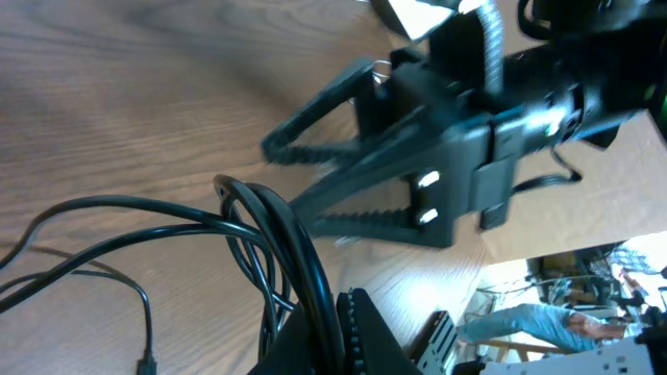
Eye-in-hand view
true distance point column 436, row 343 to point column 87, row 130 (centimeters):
63.1
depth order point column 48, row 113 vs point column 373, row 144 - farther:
point column 48, row 113
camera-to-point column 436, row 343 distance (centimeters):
62.7
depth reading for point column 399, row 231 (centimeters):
15.4
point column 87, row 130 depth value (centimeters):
35.1
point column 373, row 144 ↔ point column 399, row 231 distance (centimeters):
4.4
